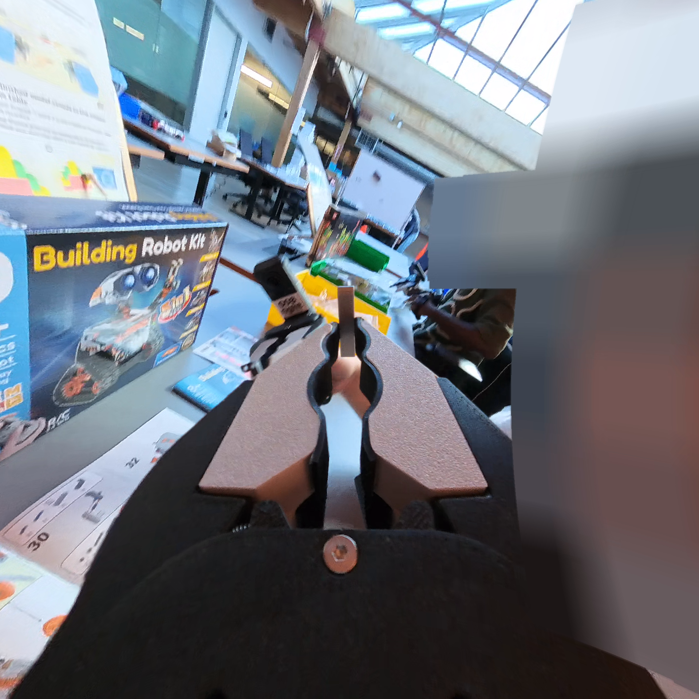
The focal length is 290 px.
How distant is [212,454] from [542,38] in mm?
7647

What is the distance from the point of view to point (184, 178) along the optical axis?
4524 millimetres

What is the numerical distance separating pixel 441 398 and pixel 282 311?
33.6cm

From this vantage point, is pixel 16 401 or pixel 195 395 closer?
pixel 16 401

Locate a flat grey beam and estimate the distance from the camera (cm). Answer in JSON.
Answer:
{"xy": [346, 321], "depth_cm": 14.1}

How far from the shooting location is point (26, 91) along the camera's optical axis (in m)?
0.275

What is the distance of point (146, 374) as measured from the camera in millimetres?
425

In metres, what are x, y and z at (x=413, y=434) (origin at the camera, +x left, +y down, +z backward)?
(-0.017, 0.022, -0.076)

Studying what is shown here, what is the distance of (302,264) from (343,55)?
5880mm

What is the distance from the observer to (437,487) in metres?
0.064

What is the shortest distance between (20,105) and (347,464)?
54.2 cm

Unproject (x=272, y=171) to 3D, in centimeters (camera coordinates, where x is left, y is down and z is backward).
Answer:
(107.5, -249.5, -411.4)

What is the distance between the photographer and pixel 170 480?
0.216 feet

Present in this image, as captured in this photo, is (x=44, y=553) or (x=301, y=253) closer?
(x=44, y=553)

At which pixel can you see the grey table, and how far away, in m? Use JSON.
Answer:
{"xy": [234, 295], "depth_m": 0.742}

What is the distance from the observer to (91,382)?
1.066ft

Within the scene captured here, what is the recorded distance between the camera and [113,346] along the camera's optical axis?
327 mm

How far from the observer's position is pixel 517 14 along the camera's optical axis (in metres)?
4.750

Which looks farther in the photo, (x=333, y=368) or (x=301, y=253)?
(x=301, y=253)
